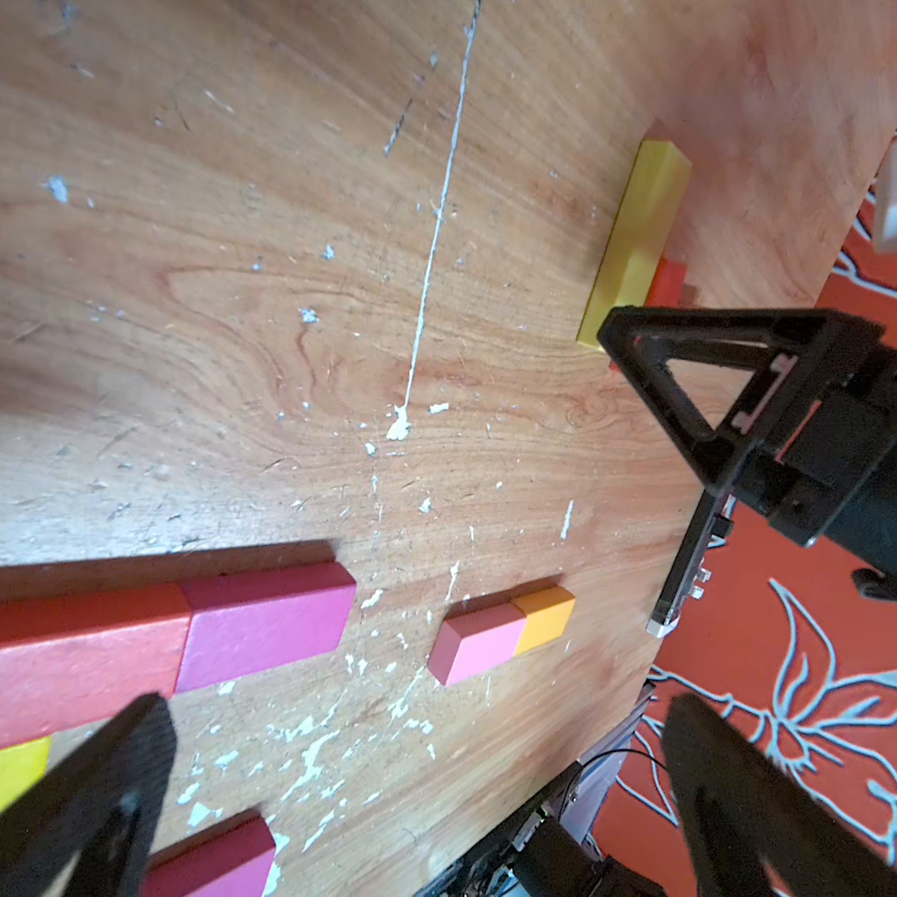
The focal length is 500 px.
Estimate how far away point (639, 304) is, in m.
0.250
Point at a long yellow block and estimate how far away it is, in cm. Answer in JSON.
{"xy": [658, 179], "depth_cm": 22.5}
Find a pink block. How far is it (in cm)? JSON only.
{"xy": [270, 618], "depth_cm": 16.3}
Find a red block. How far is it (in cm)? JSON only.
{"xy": [6, 674], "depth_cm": 11.6}
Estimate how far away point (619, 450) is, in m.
0.335
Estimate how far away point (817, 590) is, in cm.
59.1
